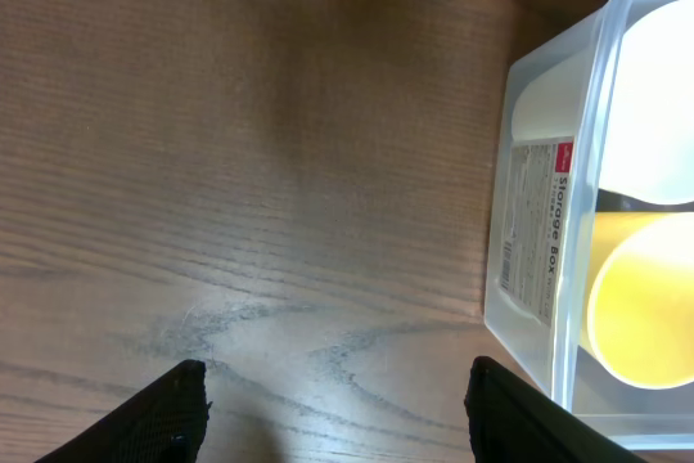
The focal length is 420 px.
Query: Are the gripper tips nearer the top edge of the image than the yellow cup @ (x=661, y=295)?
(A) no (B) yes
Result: A
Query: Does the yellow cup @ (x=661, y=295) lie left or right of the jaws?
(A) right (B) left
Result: A
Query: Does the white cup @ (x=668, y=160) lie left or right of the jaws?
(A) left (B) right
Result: B
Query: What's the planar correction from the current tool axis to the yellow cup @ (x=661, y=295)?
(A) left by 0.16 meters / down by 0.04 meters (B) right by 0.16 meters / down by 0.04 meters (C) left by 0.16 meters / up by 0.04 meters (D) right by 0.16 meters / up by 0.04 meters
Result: B
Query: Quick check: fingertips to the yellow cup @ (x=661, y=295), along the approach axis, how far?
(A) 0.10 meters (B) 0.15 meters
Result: A
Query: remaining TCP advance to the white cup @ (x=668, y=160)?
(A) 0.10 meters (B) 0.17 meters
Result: A
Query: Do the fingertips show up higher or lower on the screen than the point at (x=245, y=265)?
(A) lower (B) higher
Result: A
